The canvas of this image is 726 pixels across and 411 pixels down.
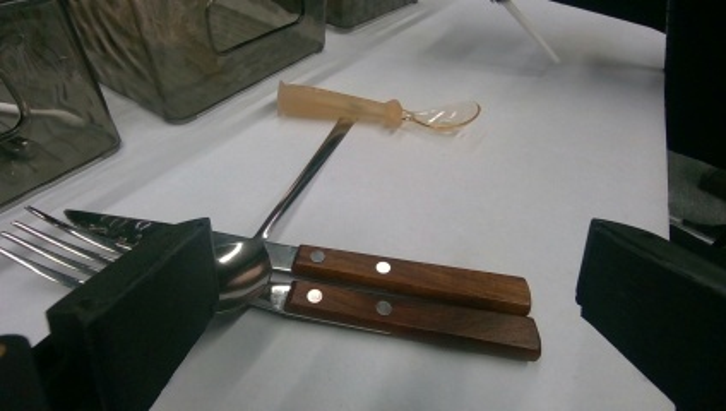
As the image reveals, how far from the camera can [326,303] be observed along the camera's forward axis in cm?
14.0

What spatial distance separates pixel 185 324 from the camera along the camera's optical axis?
7.1cm

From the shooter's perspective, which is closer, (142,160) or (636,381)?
(636,381)

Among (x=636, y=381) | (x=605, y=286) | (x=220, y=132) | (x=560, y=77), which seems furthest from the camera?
(x=560, y=77)

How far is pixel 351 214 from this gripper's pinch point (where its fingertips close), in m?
0.07

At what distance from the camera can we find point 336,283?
5.97 inches

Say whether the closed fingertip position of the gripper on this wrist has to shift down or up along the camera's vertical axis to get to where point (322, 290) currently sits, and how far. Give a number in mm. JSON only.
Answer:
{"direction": "down", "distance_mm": 25}

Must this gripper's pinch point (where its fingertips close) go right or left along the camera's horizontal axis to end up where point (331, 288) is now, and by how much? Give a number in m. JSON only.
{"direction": "left", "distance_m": 0.022}

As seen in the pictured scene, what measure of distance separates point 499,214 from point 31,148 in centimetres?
22.3

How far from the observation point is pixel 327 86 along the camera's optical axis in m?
0.27

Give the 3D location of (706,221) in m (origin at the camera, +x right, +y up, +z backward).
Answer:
(1.032, -0.048, -1.109)

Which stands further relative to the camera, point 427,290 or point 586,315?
point 427,290

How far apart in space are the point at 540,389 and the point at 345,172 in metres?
0.14

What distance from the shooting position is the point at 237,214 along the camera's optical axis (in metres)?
0.18

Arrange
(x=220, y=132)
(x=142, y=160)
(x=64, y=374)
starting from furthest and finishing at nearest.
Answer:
(x=220, y=132) → (x=142, y=160) → (x=64, y=374)

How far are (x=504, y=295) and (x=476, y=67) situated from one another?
0.23 meters

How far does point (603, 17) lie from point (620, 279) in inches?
20.66

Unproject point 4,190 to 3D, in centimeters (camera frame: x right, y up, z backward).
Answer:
(-15.4, 0.6, -15.9)

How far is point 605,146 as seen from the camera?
26.1 cm

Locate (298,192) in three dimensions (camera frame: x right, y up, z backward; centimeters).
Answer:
(-3.3, 0.7, -19.3)

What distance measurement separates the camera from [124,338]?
0.06m

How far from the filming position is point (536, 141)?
0.25 meters

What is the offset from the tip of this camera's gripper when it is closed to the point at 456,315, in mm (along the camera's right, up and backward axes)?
(26, -35, -29)

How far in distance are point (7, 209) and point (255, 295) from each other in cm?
12.6

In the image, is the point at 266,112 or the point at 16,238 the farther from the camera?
the point at 266,112

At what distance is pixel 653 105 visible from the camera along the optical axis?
0.31m

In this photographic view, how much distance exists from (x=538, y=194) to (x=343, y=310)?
0.14 m
